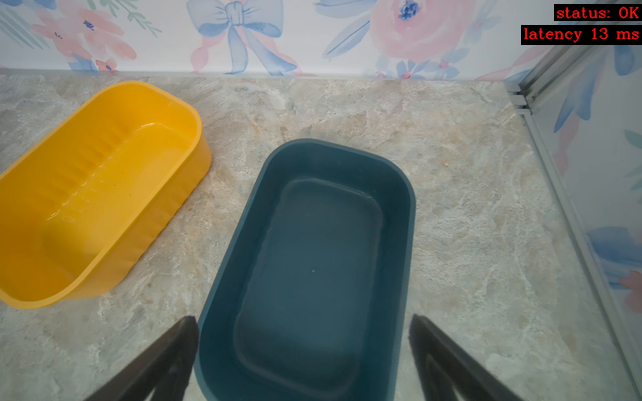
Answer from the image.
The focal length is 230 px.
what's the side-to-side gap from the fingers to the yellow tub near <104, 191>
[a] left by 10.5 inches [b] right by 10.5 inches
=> [a]
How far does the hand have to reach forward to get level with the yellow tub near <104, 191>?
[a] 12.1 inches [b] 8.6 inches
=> [b]
